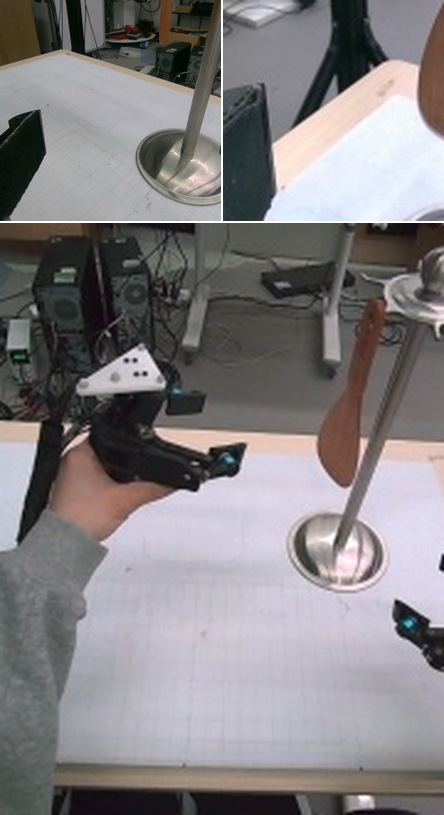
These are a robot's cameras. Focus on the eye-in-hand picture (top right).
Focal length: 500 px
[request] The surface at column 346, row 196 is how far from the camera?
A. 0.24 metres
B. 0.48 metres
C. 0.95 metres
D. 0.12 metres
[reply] B. 0.48 metres
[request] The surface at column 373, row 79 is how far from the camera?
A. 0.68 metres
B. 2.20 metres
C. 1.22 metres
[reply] A. 0.68 metres
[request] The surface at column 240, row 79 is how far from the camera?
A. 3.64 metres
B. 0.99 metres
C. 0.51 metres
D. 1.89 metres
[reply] D. 1.89 metres
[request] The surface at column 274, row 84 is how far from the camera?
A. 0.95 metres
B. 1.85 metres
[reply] B. 1.85 metres
